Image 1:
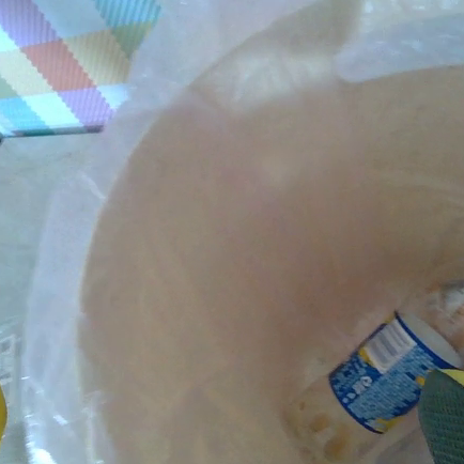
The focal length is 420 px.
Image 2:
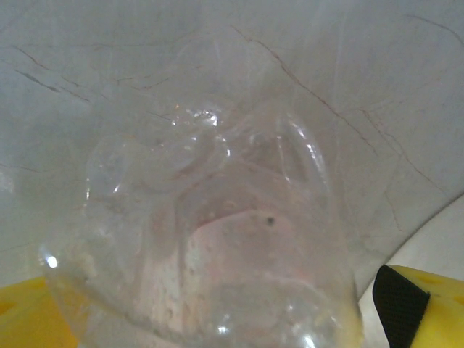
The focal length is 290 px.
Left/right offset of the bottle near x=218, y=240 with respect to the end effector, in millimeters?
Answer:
5 mm left
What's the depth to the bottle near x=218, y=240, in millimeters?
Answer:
103 mm
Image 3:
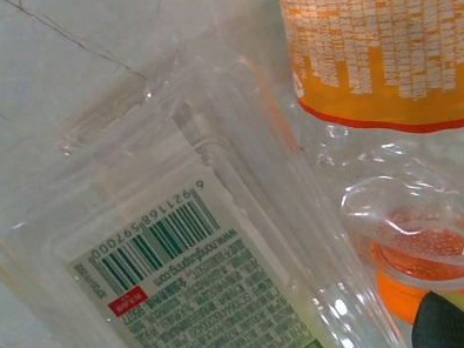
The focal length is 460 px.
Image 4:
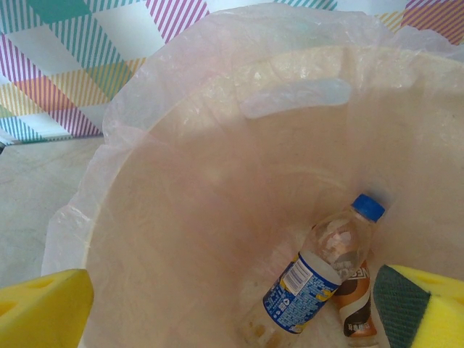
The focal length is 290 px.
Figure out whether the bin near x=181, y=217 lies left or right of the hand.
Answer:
left
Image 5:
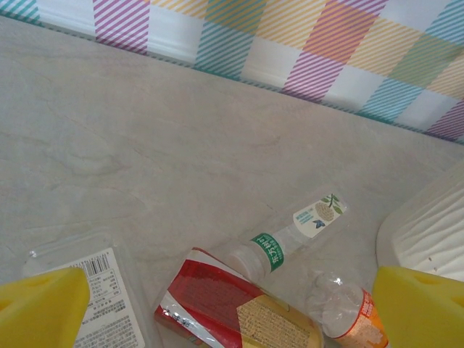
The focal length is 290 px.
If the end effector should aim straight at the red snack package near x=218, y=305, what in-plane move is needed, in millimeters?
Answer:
9 mm left and 123 mm down
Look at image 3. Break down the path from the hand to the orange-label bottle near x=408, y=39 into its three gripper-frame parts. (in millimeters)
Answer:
39 mm right, 54 mm up and 13 mm forward
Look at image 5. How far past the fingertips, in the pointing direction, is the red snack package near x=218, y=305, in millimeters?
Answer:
92 mm
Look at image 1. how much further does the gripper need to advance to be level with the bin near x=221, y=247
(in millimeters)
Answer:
157 mm
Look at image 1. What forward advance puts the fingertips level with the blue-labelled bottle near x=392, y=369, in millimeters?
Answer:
146 mm
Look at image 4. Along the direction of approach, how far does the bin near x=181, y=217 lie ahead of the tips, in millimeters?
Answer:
136 mm
